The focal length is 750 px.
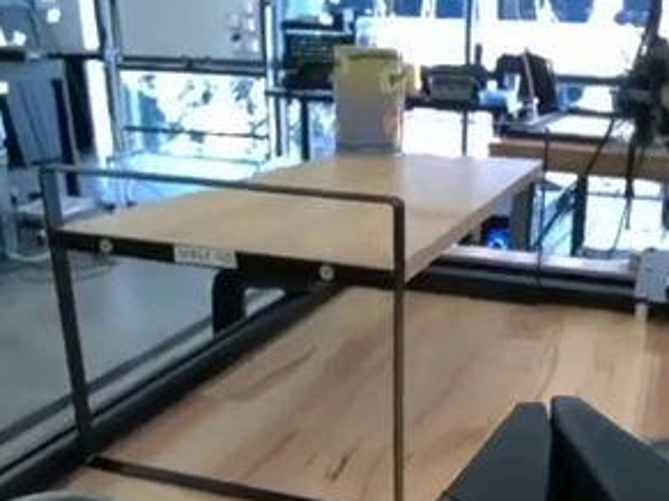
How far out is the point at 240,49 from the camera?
161.79 inches

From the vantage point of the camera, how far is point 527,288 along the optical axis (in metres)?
0.755

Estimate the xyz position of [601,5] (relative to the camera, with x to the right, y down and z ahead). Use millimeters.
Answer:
(1307, -1205, 3560)

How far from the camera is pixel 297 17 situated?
4.141 m

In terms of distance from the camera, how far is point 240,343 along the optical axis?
0.651 metres

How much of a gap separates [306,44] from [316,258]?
150.58 inches

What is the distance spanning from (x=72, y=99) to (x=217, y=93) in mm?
789

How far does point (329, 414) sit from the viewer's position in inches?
21.29

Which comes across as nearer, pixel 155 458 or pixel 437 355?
pixel 155 458

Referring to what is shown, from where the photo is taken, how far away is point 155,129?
437.6 cm

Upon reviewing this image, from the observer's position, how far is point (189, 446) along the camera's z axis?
0.502 meters

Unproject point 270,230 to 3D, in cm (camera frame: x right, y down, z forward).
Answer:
(-3.4, -1.0, 44.0)

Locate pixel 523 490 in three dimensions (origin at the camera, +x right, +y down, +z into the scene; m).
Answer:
(0.019, 0.024, 0.072)

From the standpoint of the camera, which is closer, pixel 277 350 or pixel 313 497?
pixel 313 497

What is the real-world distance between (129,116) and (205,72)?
521 mm

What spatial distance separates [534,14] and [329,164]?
337.4 centimetres

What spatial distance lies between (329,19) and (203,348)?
3663mm

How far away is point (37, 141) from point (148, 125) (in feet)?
1.885

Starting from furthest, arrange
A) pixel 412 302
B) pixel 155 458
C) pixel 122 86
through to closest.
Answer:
pixel 122 86 → pixel 412 302 → pixel 155 458

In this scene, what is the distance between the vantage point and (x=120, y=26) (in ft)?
14.239

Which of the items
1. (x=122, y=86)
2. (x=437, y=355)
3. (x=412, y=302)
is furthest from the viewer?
(x=122, y=86)

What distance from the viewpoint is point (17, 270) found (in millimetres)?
3877

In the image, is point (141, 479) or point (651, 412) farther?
point (651, 412)
